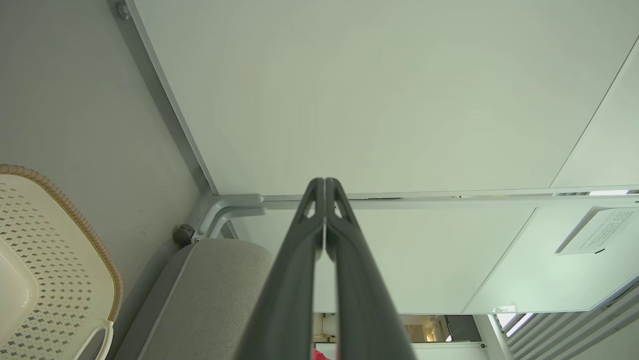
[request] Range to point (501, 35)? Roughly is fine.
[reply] about 0.52 m
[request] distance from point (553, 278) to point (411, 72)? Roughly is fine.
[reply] about 1.30 m
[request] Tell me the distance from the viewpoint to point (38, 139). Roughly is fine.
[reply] about 0.40 m
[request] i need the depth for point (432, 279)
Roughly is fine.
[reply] about 1.22 m
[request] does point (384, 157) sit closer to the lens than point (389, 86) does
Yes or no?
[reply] no
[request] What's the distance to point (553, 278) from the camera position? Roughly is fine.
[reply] about 1.18 m
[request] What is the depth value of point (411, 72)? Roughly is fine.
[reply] about 0.59 m
